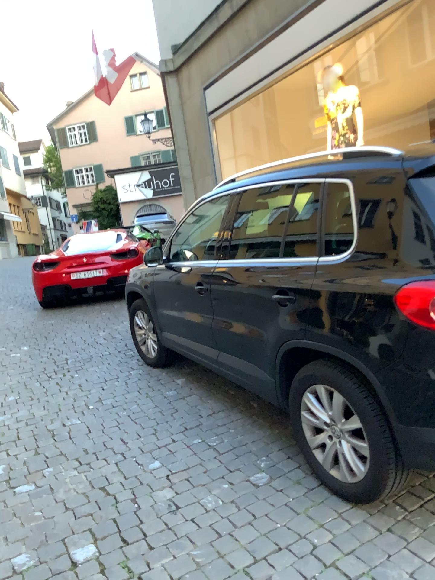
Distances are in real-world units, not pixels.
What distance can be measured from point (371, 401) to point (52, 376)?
3400mm

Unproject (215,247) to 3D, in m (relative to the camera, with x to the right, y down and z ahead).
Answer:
(-0.01, -0.24, 3.10)

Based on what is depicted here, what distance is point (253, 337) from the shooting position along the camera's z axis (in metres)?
2.74

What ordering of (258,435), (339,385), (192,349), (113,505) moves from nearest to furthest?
(339,385)
(113,505)
(258,435)
(192,349)

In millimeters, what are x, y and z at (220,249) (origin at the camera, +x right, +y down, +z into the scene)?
(21, -220, 3072)

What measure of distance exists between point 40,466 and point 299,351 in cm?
169

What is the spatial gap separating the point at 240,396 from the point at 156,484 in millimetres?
1229

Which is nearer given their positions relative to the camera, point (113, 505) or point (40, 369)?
point (113, 505)

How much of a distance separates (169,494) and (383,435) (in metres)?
1.14

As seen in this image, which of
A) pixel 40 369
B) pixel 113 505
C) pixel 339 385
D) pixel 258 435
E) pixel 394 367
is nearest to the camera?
pixel 394 367

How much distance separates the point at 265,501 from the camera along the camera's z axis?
2361 mm

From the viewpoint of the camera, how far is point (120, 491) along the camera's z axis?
2535mm

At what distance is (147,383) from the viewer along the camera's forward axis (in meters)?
4.14

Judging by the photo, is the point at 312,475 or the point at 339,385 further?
the point at 312,475

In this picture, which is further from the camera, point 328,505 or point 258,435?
point 258,435

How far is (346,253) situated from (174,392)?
2.20m

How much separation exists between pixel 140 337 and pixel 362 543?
9.51 feet

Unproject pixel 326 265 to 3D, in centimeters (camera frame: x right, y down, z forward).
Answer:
(52, -9, 225)

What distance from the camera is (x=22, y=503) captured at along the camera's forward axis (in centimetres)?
250

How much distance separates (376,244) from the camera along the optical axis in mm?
2041

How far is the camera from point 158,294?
12.8 ft

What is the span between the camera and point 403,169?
2.08m

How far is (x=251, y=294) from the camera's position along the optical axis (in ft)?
8.81
